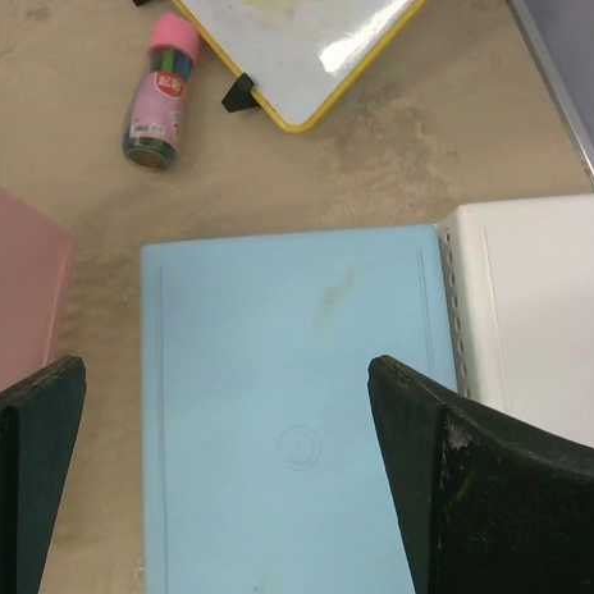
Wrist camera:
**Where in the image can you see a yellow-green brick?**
can't see any yellow-green brick

**Find an overturned light-blue basket and give the pixel.**
<286, 423>

